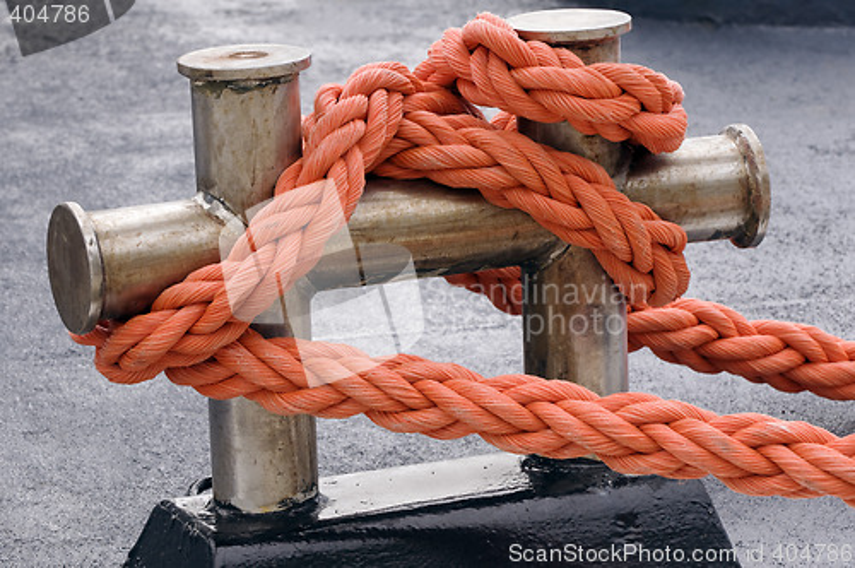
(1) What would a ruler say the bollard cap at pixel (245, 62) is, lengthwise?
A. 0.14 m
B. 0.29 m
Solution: A.
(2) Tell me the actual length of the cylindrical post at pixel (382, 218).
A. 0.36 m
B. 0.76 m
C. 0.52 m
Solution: B.
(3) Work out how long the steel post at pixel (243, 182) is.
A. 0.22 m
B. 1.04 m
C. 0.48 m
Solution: C.
